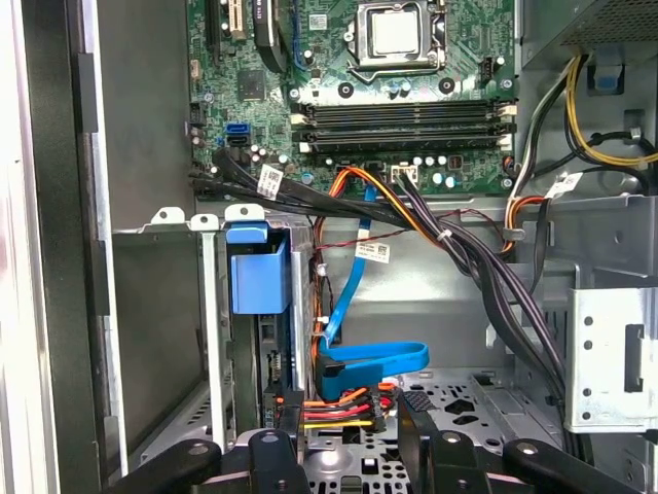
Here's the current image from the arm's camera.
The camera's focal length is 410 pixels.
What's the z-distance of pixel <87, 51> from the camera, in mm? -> 165mm
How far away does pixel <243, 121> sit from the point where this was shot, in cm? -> 31.4cm
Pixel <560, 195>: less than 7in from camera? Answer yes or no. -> no
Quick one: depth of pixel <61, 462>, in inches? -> 6.8in
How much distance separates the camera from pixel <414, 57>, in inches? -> 11.7in
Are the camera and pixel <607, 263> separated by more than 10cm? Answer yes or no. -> yes
